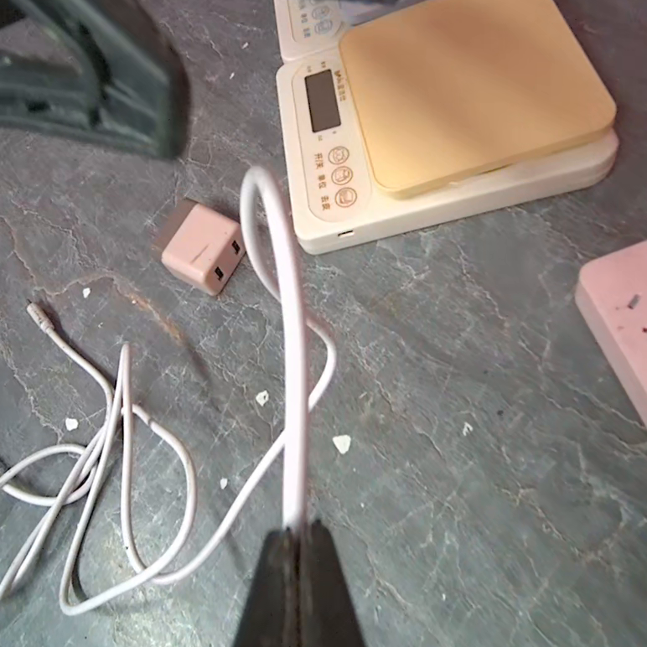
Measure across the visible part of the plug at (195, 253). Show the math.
Actual size ≈ 4.2 cm
Opposite edges: (182, 280), (216, 212)
Apparent size = sqrt((216 - 182)^2 + (280 - 212)^2) = 76 px
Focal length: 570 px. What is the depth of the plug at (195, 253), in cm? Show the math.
Depth = focal length * actual size / apparent size = 570 * 4.2 / 76 = 31.5 cm
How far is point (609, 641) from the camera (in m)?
0.215
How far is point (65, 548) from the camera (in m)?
0.294
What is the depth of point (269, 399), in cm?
29.9
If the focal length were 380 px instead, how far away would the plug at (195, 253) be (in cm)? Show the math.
Depth = focal length * actual size / apparent size = 380 * 4.2 / 76 = 21.0 cm
